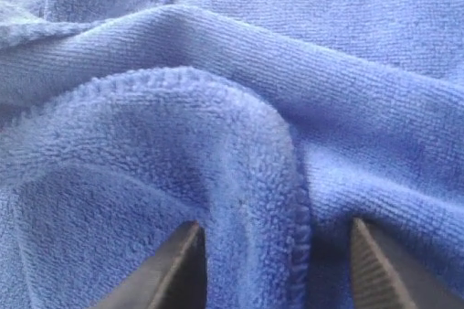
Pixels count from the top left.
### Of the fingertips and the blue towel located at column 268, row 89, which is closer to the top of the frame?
the blue towel located at column 268, row 89

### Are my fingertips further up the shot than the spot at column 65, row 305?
yes

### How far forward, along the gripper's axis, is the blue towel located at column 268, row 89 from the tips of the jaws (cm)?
2.0 centimeters

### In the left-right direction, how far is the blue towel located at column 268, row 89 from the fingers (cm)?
0.2 centimeters to the left

